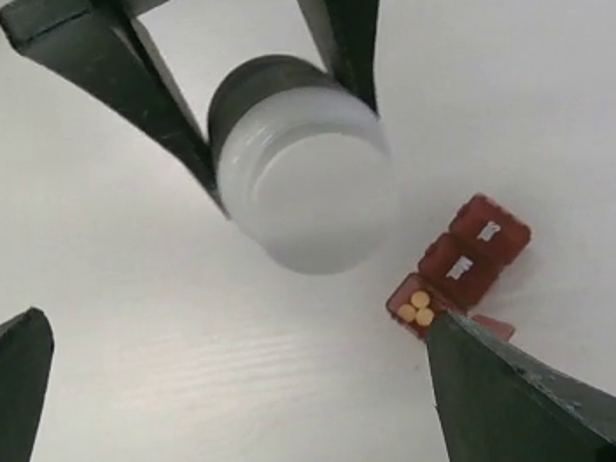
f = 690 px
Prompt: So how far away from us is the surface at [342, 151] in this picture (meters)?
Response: 0.170

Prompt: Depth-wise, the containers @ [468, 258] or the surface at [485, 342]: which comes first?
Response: surface at [485, 342]

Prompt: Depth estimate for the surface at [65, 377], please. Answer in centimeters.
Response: 41.1

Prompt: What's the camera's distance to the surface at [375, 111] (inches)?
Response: 9.2

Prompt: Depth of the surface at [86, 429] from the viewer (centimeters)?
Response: 40.1

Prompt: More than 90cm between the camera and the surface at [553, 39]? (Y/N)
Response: N

